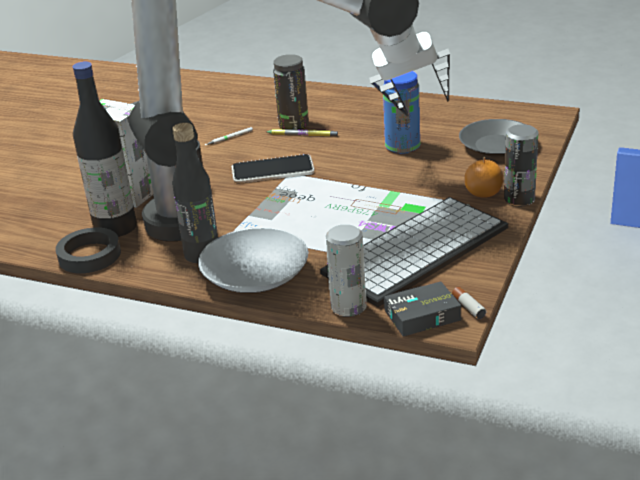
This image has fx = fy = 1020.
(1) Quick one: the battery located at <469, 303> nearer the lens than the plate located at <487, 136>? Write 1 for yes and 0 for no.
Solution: 1
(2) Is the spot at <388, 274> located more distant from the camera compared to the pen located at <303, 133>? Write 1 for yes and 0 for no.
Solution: 0
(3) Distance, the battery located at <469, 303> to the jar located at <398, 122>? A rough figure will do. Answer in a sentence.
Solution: The distance separating the battery located at <469, 303> and the jar located at <398, 122> is roughly 0.5 m.
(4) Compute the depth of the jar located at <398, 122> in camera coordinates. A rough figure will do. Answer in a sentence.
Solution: The z-distance from the camera to the jar located at <398, 122> is 1.9 m.
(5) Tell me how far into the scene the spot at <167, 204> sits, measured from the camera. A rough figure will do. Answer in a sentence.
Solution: By my estimate, the spot at <167, 204> is 1.7 m from the camera.
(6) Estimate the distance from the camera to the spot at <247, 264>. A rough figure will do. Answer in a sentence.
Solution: The camera sees the spot at <247, 264> at a depth of 1.6 m.
